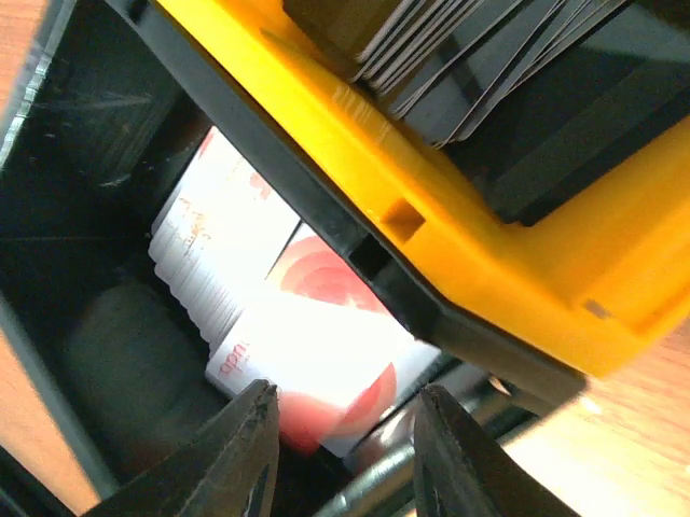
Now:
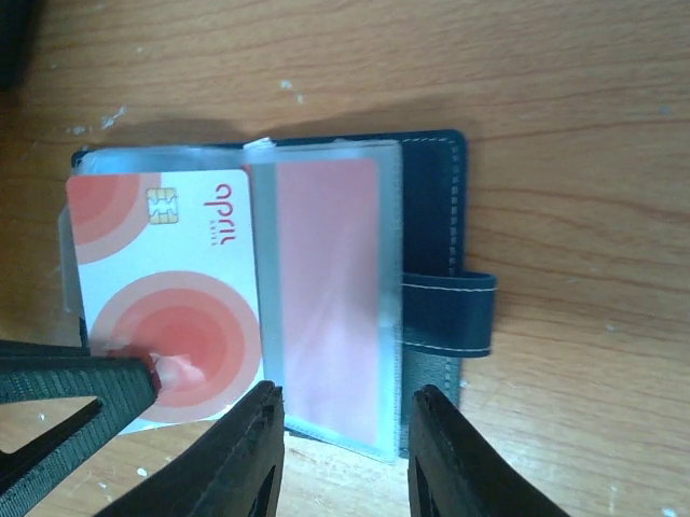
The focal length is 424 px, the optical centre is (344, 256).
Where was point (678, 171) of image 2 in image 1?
out of view
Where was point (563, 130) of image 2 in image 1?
out of view
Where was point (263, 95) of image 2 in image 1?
out of view
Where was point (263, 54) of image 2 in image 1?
out of view
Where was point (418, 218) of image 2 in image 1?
out of view
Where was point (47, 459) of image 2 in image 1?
out of view
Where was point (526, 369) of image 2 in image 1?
out of view
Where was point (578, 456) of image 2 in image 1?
out of view
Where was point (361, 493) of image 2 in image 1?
out of view
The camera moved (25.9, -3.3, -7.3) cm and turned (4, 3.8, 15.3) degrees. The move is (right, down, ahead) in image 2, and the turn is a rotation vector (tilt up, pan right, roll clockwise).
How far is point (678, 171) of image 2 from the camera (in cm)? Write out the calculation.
In image 1: out of view, so can't triangulate
Depth by eye ≈ 10.7 cm
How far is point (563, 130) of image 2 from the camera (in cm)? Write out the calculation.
In image 1: out of view, so can't triangulate
Depth by eye ≈ 11.5 cm
